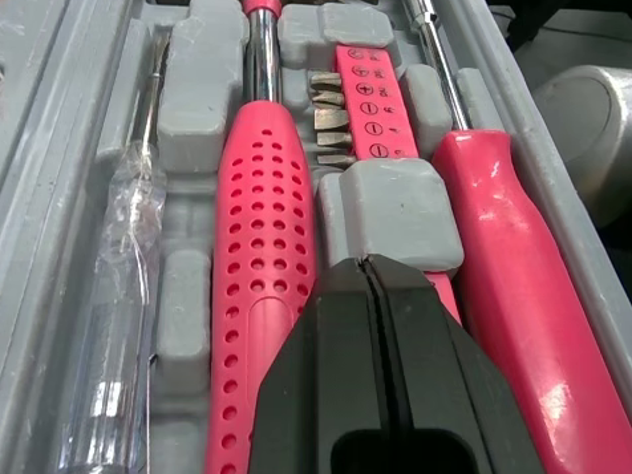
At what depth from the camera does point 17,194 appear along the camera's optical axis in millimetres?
100

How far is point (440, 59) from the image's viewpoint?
0.15 meters

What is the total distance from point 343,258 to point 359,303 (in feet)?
0.09

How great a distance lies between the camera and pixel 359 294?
2.99 inches

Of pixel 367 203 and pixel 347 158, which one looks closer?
pixel 367 203

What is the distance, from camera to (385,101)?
12.8 centimetres

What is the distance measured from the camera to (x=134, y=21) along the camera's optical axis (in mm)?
143

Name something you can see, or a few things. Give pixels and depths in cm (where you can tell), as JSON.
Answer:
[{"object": "pink screwdriver", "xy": [525, 308], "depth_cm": 9.3}, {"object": "clear tester screwdriver", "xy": [117, 308]}, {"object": "bit holder", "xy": [356, 108], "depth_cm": 12.6}]

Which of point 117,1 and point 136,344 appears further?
point 117,1

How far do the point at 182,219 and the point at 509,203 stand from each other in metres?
0.07

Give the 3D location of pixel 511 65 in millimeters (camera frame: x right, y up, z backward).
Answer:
(56, 49, -148)

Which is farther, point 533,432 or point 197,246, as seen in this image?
point 197,246

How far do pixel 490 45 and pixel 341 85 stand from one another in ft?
0.17

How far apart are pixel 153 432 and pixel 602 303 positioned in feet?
0.28

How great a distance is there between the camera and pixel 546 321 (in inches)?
3.57

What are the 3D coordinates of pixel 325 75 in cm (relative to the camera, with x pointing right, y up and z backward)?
(0.3, 4.3, -13.9)

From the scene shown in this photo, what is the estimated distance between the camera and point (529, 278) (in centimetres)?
9.7

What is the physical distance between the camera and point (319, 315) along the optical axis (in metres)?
0.07
